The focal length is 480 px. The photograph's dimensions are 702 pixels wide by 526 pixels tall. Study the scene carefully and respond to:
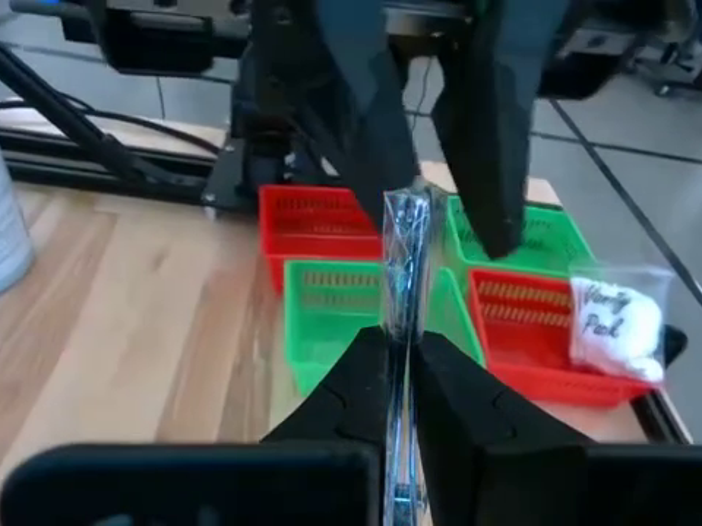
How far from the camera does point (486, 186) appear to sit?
0.415 feet

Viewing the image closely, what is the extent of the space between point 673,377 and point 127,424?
6.349 ft

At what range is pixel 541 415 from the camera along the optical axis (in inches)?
2.58

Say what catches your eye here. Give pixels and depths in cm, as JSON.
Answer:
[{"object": "slim silver tube", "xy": [401, 260], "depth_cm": 10.3}]

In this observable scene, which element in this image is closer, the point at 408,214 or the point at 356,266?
the point at 408,214

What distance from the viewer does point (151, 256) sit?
18.35 inches

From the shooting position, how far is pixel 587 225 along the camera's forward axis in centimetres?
240.7

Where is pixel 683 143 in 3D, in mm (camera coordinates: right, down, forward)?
(2467, -885, 3470)

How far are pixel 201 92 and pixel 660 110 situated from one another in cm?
368.8

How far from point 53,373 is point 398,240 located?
356mm

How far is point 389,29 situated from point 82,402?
1.096 ft

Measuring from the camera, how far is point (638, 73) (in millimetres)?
4526

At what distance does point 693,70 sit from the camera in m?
4.249

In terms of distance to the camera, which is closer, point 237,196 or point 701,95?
point 237,196

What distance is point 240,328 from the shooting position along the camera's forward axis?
419 millimetres

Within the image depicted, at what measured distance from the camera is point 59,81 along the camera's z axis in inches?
102.14

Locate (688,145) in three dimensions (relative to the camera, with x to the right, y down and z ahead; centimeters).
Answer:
(249.4, -87.2, 346.2)

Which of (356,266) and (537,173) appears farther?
(537,173)
